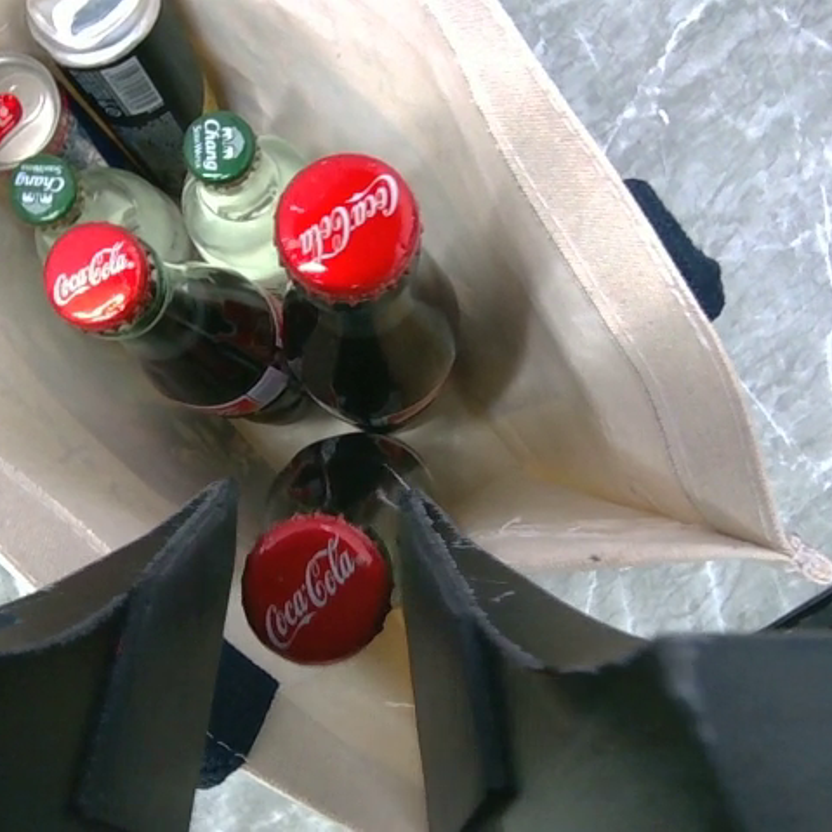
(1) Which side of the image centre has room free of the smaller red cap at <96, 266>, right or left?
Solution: right
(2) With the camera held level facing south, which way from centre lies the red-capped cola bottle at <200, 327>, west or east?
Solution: east
